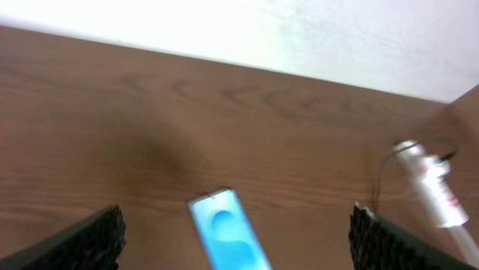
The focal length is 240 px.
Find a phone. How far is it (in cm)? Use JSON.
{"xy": [232, 246], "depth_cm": 34.2}
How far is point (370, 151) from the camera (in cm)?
58.4
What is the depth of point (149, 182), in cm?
36.1
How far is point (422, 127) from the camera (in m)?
0.737
